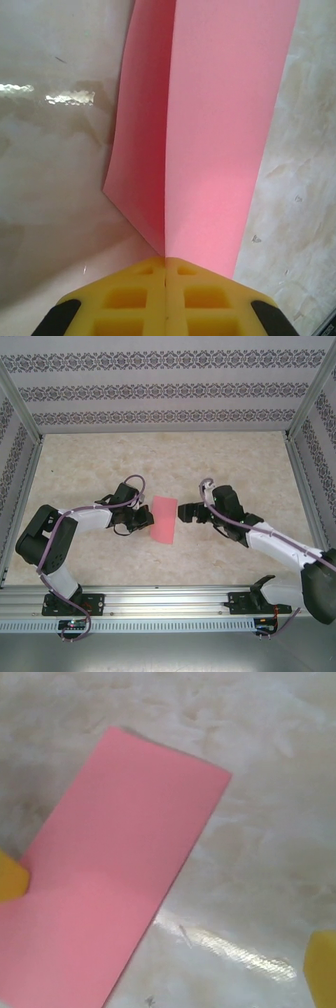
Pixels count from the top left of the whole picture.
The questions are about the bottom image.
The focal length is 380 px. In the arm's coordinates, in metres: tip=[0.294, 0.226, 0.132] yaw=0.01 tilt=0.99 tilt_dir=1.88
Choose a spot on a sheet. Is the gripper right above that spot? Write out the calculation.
Sheet: pixel (112, 861)
Where the gripper would land: (218, 975)
Gap right in the picture: about -0.060 m
Gap up in the picture: about 0.070 m
Picture right, in the arm's axes = (cos(yaw), sin(yaw)) = (cos(0.01), sin(0.01)) = (1.000, 0.010)
Picture up, in the arm's axes = (-sin(yaw), cos(yaw)) = (-0.010, 1.000)
Move = gap right * picture right + gap up * picture up = -0.060 * (1.000, 0.010) + 0.070 * (-0.010, 1.000) = (-0.061, 0.069) m
New position = tip + move = (0.294, 0.226) + (-0.061, 0.069) = (0.233, 0.295) m
Length of the move = sqrt((-0.061)^2 + 0.069^2) = 0.092 m
Lined up (within 0.02 m)? 0.092 >= 0.02, so no
